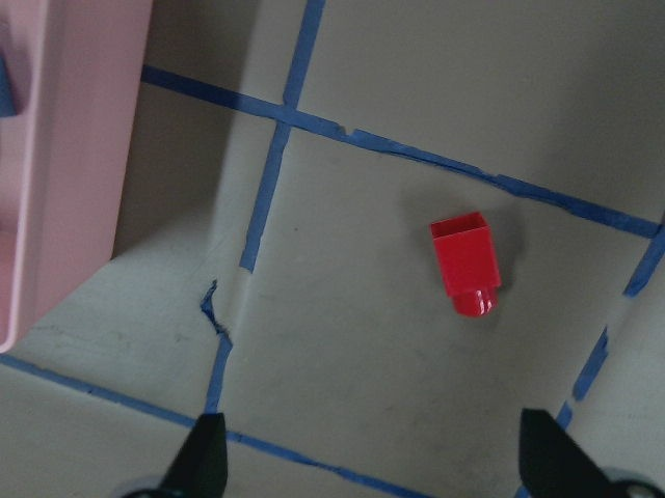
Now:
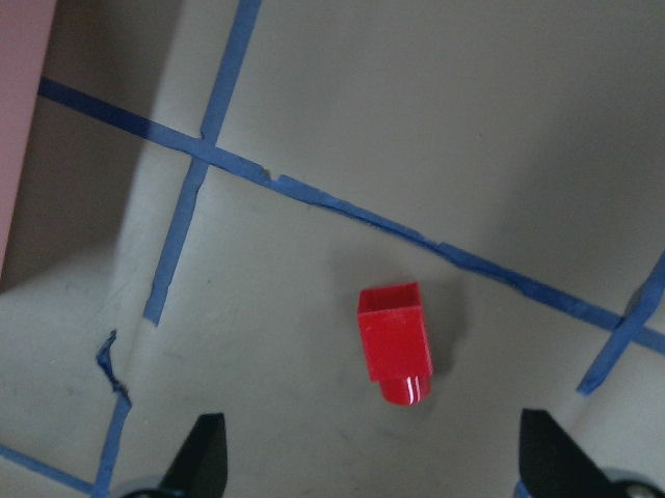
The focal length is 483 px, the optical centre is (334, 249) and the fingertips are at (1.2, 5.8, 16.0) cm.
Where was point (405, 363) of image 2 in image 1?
[476, 277]
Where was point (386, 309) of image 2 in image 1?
[457, 232]
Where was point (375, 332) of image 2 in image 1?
[450, 252]
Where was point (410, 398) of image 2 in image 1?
[481, 309]
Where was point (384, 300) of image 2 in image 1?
[454, 227]
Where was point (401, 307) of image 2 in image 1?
[471, 229]
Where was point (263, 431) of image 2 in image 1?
[349, 357]
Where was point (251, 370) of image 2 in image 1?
[337, 304]
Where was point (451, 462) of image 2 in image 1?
[516, 368]
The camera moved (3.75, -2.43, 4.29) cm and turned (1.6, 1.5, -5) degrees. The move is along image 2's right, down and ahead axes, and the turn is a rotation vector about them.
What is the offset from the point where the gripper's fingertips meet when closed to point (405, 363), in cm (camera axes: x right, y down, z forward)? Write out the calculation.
In image 1: (476, 277)
Lens distortion: small
Without the rotation = (476, 277) rotated by (-1.6, -1.5, 5) degrees = (459, 302)
Shift in y = 302 − 363 = -61 px
Pixels from centre = 302 − 249 = 53 px
Depth = (focal length × move down − pixels from centre × move ahead) / shift = (483 × (-2.43) − 53 × 4.29) / (-61) = (-1173.69 − 227.37) / (-61) = -1401.06 / (-61) = 23.0 cm
Right of the camera = (x − centre x) × depth / focal length = (405 − 334) × 23.0 / 483 = 3.4 cm
Down from the camera = (y − centre y) × depth / focal length = (363 − 249) × 23.0 / 483 = 5.4 cm
From the fingertips = (right, down, depth) − fingertips = (3.4, 5.4, 23.0) − (1.2, 5.8, 16.0) = (2.2, -0.4, 7.0) cm
Would closing now pinch that exact spot? no
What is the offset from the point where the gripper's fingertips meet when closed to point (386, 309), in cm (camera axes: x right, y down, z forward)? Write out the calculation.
In image 1: (457, 232)
Lens distortion: small
Without the rotation = (457, 232) rotated by (-1.6, -1.5, 5) degrees = (444, 256)
Shift in x = 444 − 386 = 58 px
Pixels from centre = 444 − 334 = 110 px
Depth = (focal length × move right − pixels from centre × move ahead) / shift = (483 × 3.75 − 110 × 4.29) / 58 = (1811.25 − 471.9) / 58 = 1339.35 / 58 = 23.1 cm
Right of the camera = (x − centre x) × depth / focal length = (386 − 334) × 23.1 / 483 = 2.5 cm
Down from the camera = (y − centre y) × depth / focal length = (309 − 249) × 23.1 / 483 = 2.9 cm
From the fingertips = (right, down, depth) − fingertips = (2.5, 2.9, 23.1) − (1.2, 5.8, 16.0) = (1.3, -2.9, 7.1) cm
Would closing now pinch that exact spot? no
